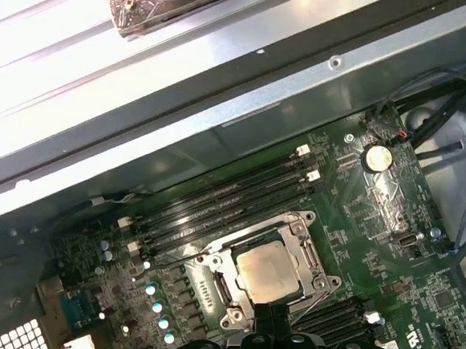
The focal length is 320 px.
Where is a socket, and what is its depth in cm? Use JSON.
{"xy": [269, 269], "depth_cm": 24.6}
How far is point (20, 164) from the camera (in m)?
0.11
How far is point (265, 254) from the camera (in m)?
0.25
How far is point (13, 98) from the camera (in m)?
0.29
